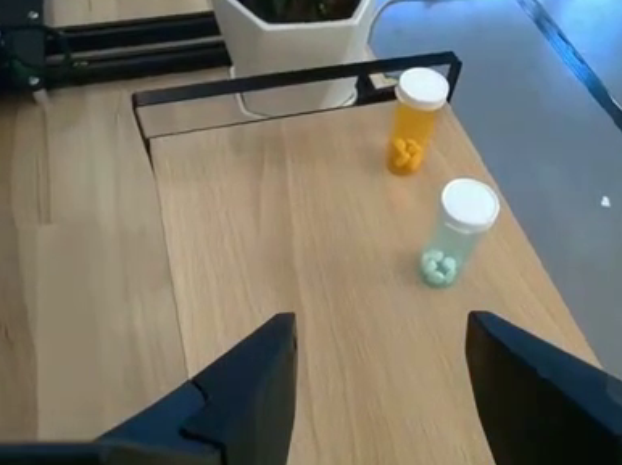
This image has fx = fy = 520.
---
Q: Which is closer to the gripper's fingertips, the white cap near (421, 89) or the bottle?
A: The bottle
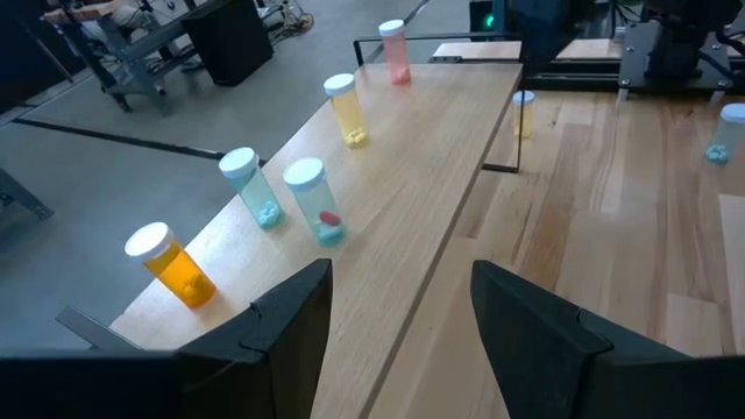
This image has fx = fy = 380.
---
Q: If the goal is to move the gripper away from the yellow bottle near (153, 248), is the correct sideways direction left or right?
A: Right
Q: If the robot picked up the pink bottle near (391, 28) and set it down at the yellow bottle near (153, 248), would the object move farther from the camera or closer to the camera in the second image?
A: Closer
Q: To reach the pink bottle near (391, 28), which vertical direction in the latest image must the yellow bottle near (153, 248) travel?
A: Up
